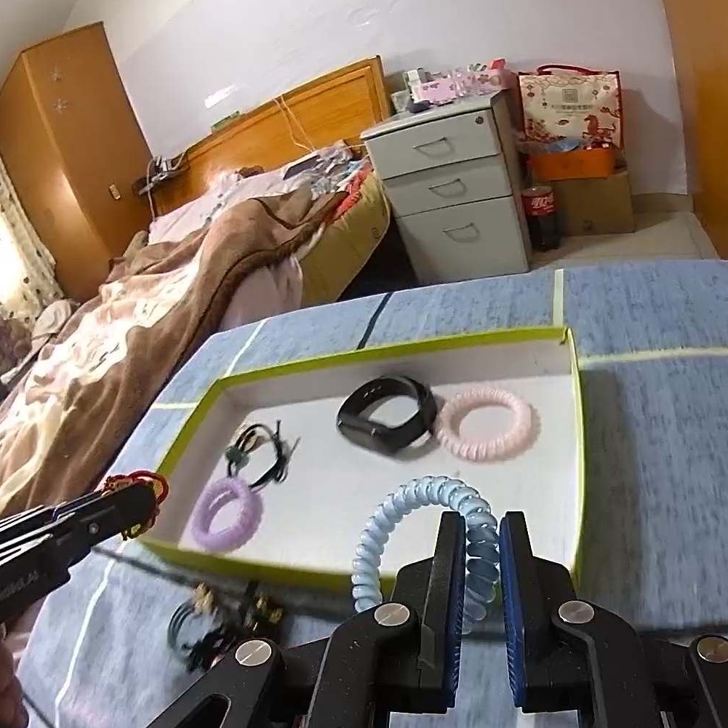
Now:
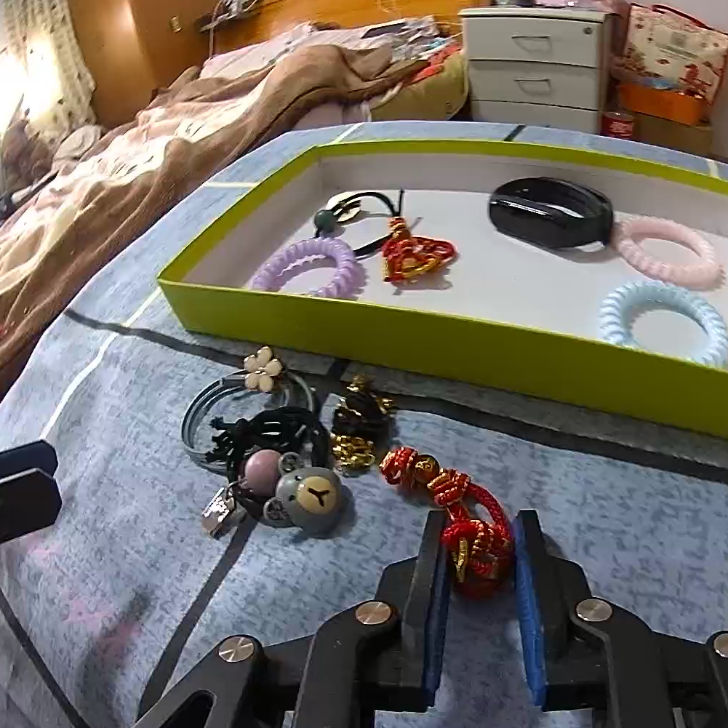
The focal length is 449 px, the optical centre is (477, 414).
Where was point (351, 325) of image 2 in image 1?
[242, 567]
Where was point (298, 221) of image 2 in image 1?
[219, 450]
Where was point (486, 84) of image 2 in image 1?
[404, 199]
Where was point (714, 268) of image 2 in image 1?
[521, 432]
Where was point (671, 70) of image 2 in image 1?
[573, 127]
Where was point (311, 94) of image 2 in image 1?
[239, 266]
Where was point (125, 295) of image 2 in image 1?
hidden
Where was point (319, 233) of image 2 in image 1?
[231, 466]
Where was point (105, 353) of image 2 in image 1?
[108, 576]
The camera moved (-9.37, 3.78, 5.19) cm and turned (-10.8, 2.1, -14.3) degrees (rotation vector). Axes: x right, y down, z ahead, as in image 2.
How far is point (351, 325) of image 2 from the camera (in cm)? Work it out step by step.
Same point in image 1: (242, 567)
Lens distortion: too large to triangulate
Estimated depth ≈ 14.6 cm
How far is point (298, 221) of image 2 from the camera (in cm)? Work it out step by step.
Same point in image 1: (219, 450)
Lens distortion: too large to triangulate
Estimated depth ≈ 23.8 cm
